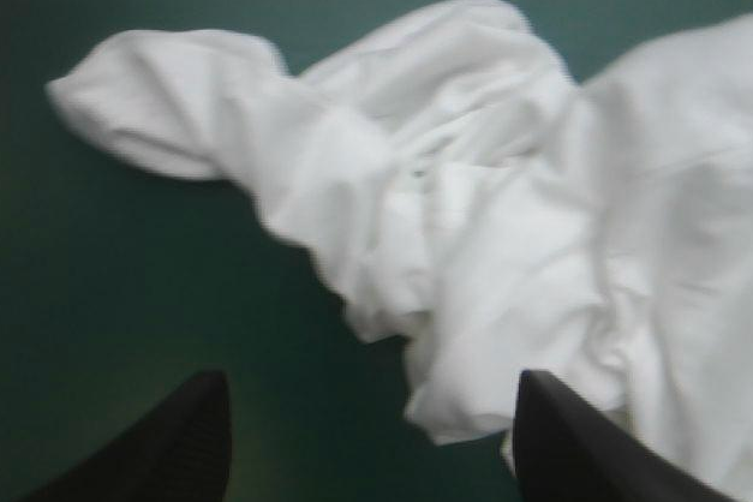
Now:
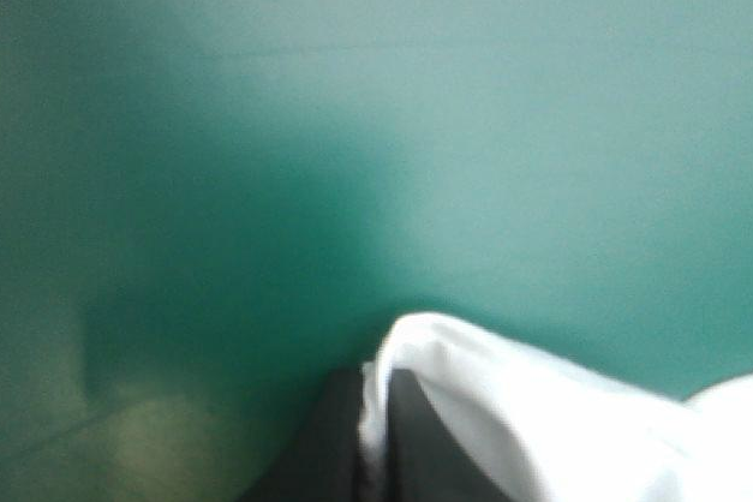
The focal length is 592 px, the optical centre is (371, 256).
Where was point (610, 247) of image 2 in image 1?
out of view
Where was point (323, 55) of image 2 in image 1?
out of view
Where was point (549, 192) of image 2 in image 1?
out of view
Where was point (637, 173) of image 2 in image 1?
out of view
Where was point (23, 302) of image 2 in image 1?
out of view
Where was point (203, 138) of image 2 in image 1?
out of view
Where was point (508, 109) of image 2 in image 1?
out of view
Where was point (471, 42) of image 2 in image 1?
out of view
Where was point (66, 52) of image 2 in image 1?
out of view
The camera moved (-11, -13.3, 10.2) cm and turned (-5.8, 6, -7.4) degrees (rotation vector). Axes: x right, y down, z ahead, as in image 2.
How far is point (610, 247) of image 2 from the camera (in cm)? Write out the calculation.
Match in image 1: out of view, so can't triangulate
Depth by eye ≈ 11.5 cm
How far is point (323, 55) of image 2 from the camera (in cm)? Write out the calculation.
Match in image 1: out of view, so can't triangulate
Depth by eye ≈ 10.6 cm
